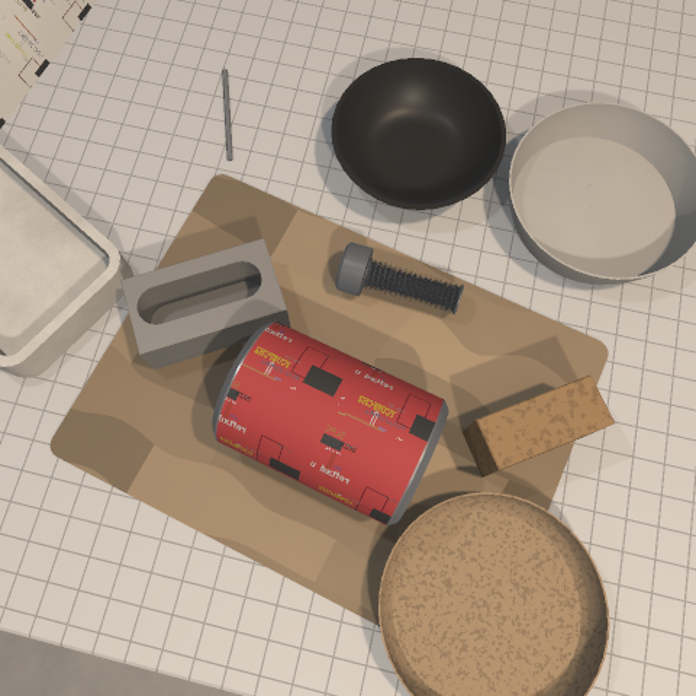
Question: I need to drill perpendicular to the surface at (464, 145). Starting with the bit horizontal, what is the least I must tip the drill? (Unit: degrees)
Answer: 57

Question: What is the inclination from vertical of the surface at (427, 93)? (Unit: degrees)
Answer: 44

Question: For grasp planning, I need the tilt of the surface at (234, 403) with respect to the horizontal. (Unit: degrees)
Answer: 30

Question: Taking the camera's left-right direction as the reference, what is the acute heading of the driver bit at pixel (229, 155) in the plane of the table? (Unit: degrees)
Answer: 84

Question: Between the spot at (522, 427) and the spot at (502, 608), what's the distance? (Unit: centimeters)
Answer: 10.2

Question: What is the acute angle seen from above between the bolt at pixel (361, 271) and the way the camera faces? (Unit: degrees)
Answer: 76

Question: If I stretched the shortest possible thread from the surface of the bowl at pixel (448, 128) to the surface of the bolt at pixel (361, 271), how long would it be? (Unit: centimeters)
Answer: 2.9

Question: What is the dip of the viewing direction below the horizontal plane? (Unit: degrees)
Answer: 73

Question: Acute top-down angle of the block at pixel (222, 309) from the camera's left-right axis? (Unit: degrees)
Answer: 18

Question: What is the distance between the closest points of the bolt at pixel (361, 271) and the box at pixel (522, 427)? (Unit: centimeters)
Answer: 6.6

